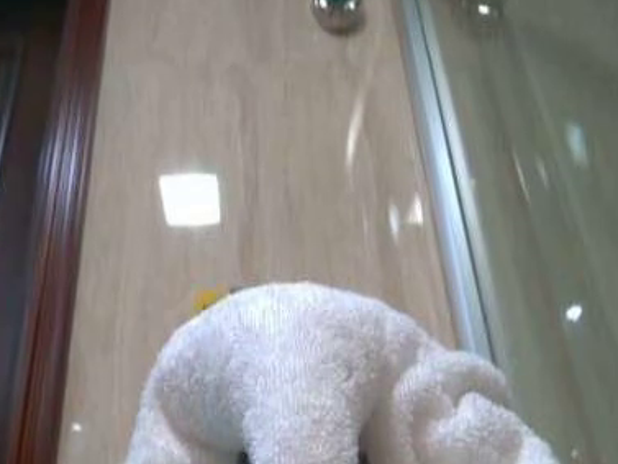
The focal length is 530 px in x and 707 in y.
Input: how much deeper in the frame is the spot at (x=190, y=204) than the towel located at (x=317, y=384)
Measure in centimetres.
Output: 57.3 cm
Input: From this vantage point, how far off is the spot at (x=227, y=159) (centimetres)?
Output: 81.6 cm
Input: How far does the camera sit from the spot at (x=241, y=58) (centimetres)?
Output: 91.3 cm
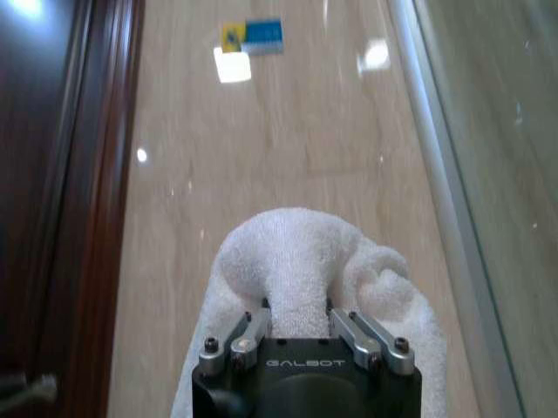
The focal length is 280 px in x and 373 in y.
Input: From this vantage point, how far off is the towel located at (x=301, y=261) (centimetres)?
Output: 19.3 cm
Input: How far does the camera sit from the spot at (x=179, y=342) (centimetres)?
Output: 45.3 cm
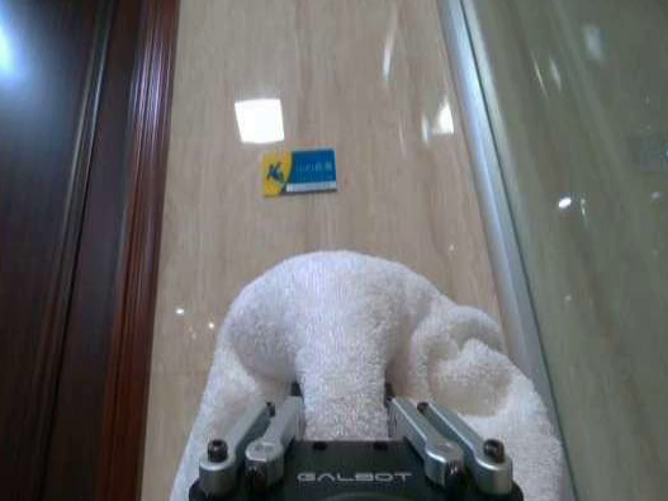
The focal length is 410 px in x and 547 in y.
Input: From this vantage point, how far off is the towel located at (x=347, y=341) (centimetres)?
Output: 18.9 cm
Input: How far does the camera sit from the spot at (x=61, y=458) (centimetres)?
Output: 65.3 cm
